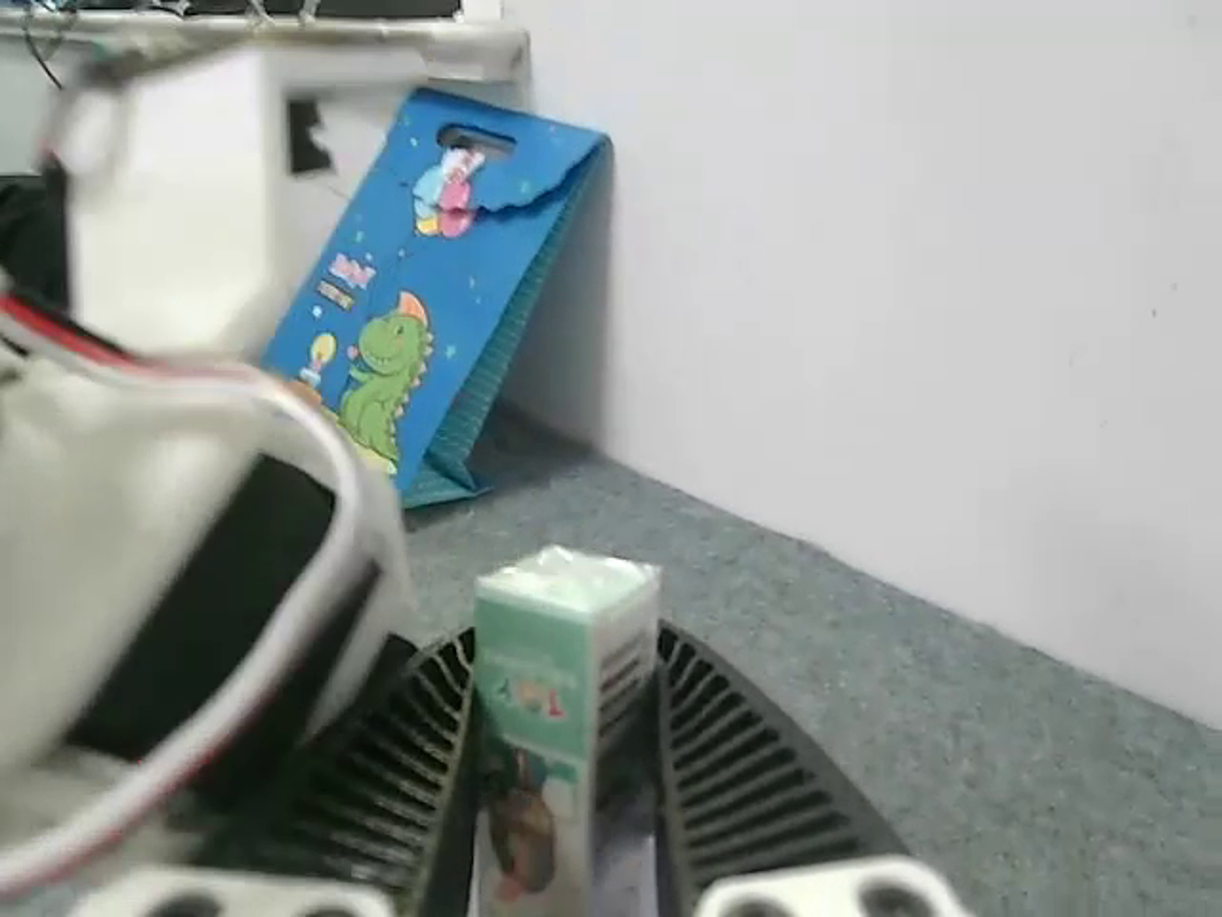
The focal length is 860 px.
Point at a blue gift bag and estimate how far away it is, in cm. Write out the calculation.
Location: (432, 285)
Edges: (363, 442), (494, 108)
Size in pixels = √((494 − 363)² + (442 − 108)²) = 359 px
Actual size ≈ 24.0 cm
Depth = focal length × actual size ÷ size in pixels = 860 × 24.0 ÷ 359 = 57.5 cm
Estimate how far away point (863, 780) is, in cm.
36.4
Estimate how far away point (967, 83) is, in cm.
37.8
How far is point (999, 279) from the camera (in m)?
0.40
